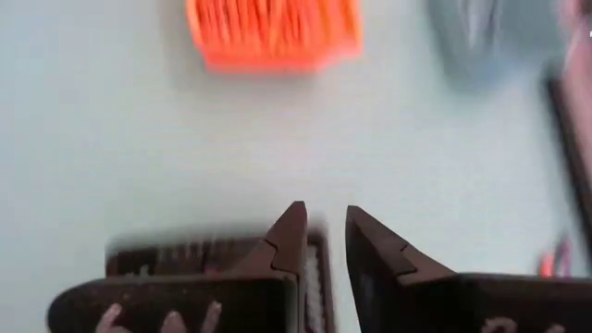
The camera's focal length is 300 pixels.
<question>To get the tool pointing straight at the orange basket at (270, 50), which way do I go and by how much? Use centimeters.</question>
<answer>Left: 3.2 centimetres; up: 5.9 centimetres</answer>
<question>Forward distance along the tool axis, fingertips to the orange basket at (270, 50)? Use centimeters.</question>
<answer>12.4 centimetres</answer>
